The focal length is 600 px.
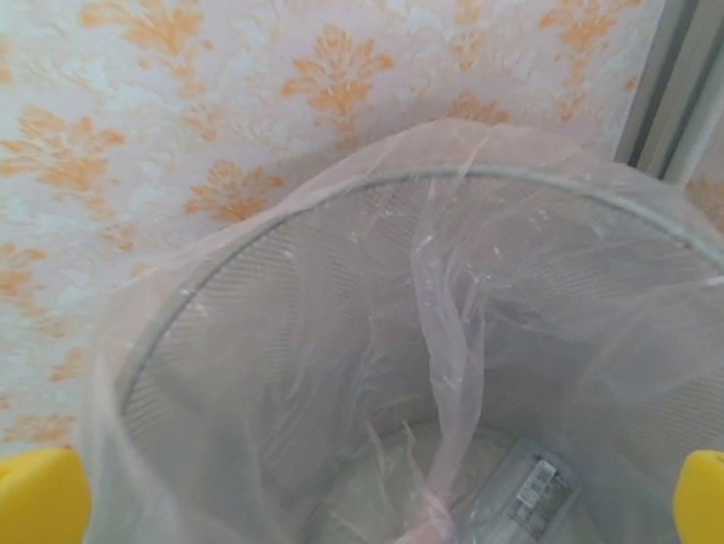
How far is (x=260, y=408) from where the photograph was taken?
296 millimetres

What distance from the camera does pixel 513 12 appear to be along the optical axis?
0.983ft

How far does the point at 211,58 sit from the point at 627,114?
27.2 cm

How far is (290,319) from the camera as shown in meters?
0.29

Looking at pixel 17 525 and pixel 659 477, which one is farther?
pixel 659 477

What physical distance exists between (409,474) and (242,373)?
220 millimetres

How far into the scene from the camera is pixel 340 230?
10.65 inches

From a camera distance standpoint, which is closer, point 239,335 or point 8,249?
point 239,335

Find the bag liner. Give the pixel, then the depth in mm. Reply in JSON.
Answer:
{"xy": [450, 287], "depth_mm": 313}

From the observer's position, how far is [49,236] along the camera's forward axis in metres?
0.33

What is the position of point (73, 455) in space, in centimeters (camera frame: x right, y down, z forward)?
(-4.4, 2.8, 9.3)

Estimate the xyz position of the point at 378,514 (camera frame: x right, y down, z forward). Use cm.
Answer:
(1.2, 17.7, 43.9)

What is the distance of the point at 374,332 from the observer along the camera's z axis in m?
0.33

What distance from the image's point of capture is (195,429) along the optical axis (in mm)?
246

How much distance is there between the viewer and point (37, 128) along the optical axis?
27.7 cm

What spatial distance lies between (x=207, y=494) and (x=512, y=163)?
0.20m

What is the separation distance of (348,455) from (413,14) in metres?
0.30
